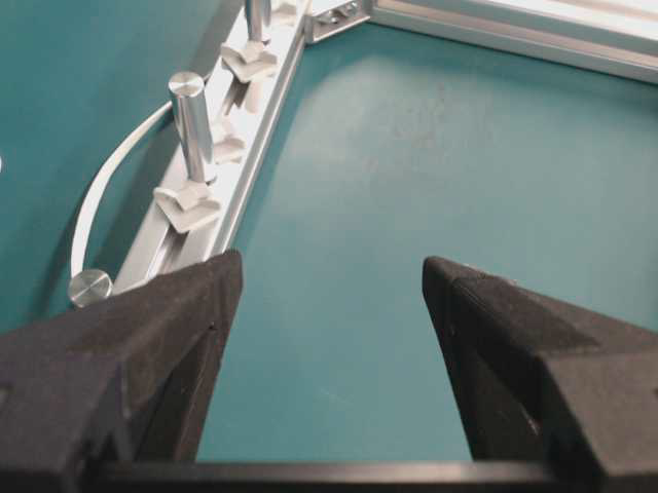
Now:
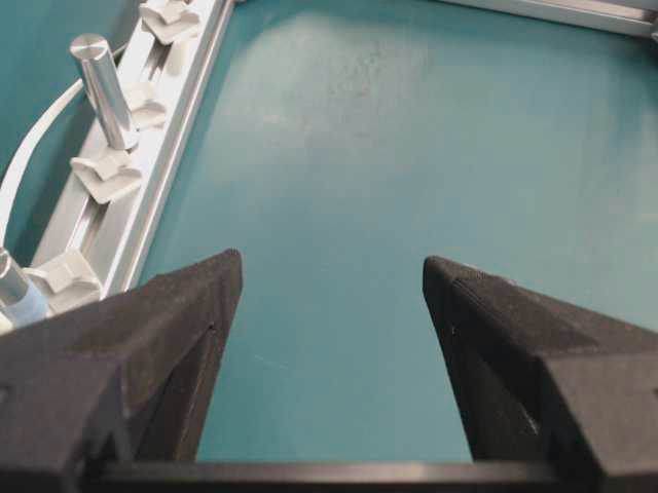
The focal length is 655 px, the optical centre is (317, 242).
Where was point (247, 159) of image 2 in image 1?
[314, 196]
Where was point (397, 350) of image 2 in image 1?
hidden
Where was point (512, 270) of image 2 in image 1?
hidden
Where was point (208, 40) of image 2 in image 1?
[282, 80]
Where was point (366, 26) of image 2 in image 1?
[430, 72]
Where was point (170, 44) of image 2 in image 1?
[248, 83]
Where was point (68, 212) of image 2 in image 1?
[149, 238]
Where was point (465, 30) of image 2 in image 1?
[526, 79]
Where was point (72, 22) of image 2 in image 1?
[149, 57]
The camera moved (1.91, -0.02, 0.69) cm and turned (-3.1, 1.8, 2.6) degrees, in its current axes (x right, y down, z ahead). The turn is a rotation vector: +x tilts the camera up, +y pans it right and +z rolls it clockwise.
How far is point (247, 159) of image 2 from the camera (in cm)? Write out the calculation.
Same point in image 1: (314, 196)
Lens distortion: small
With the camera's turn undone = (314, 196) rotated by (3.1, -1.8, -2.6) degrees = (290, 161)
Disparity in x = 290 - 247 = 43 px
Pixels from centre = 290 - 317 = -27 px
Depth = (focal length · move right - pixels from centre · move ahead) / disparity = (655 · 1.91 - (-27) · 0.69) / 43 = (1251.05 - (-18.63)) / 43 = 1269.68 / 43 = 29.5 cm
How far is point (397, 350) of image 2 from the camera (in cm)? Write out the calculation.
Same point in image 1: hidden, so can't triangulate
Depth ≈ 25.3 cm
